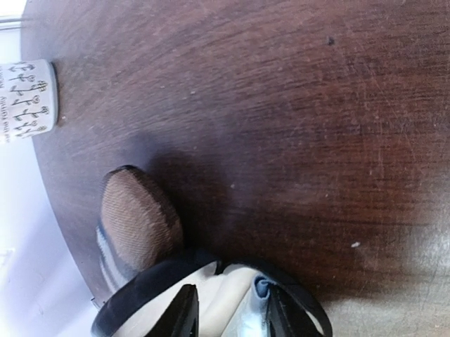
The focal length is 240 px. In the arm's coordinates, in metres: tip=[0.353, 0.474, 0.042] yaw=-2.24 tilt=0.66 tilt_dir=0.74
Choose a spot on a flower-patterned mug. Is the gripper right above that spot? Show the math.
Flower-patterned mug: at (29, 91)
Spot straight below the gripper: (241, 285)
Gap right in the picture ≈ -0.227 m
Gap up in the picture ≈ 0.103 m
Picture right, in the arm's axes = (cos(yaw), sin(yaw)) = (cos(-2.24), sin(-2.24)) = (-0.620, -0.784)
Picture up, in the arm's axes = (-sin(yaw), cos(yaw)) = (0.784, -0.620)
Move = gap right · picture right + gap up · picture up = -0.227 · (-0.620, -0.784) + 0.103 · (0.784, -0.620) = (0.221, 0.114) m
New position = tip + move = (0.353, 0.474) + (0.221, 0.114) = (0.574, 0.588) m
Length of the move = √(0.221² + 0.114²) = 0.249 m
Lined up (within 0.02 m)? 0.249 ≥ 0.02, so no
